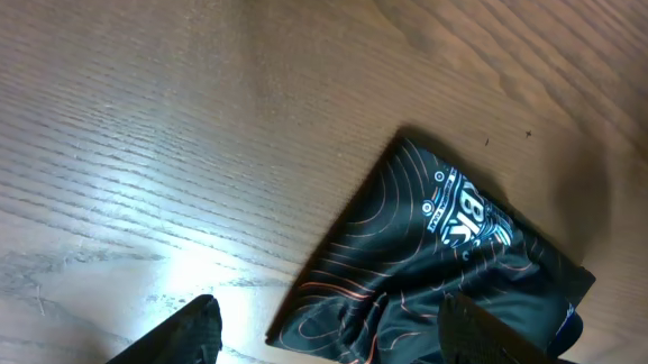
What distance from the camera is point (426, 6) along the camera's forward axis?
0.754 feet

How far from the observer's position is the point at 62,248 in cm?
21.6

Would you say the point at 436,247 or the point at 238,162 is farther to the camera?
the point at 436,247

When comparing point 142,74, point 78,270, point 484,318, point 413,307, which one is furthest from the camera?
point 413,307

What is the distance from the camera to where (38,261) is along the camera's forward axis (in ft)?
0.704

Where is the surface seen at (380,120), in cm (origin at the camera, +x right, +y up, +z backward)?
(3.8, 4.1, -24.5)

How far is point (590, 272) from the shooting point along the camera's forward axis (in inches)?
13.82

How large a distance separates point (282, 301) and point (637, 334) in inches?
16.69

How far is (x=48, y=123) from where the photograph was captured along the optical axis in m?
0.195

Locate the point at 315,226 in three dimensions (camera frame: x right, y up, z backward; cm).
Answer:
(-0.6, -3.1, -25.6)

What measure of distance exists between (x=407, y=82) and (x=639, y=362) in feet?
1.539

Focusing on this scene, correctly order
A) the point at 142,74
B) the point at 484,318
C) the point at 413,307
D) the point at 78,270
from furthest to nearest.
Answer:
the point at 413,307 → the point at 78,270 → the point at 142,74 → the point at 484,318

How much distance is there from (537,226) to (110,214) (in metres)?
0.328

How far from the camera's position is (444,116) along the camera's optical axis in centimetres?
25.7

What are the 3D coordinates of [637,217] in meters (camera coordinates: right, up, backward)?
(0.306, -0.035, -0.346)

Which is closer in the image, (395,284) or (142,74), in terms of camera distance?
(142,74)

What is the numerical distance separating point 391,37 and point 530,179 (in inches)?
6.64

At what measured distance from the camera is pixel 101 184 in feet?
0.694

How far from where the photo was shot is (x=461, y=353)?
8.1 cm

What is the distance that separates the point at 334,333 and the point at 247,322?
0.064m

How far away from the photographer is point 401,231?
9.85 inches

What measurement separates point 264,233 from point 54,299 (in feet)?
0.435

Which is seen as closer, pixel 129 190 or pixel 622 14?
pixel 129 190
